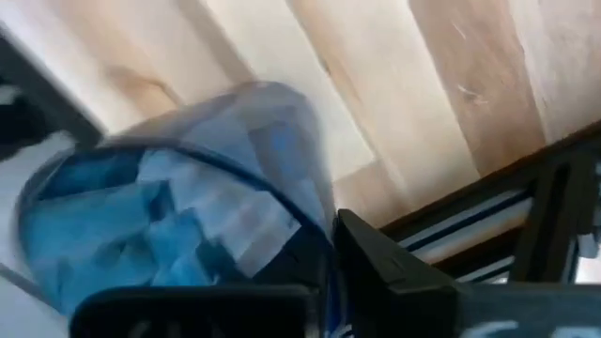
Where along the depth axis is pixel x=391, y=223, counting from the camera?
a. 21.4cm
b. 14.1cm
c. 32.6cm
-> a
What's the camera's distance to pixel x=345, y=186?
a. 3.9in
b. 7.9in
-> b
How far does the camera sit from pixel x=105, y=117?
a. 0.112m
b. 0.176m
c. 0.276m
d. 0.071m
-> b
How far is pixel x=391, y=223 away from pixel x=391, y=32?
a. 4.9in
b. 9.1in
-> a
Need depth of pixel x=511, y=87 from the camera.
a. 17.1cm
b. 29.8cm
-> a
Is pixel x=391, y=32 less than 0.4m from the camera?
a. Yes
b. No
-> a
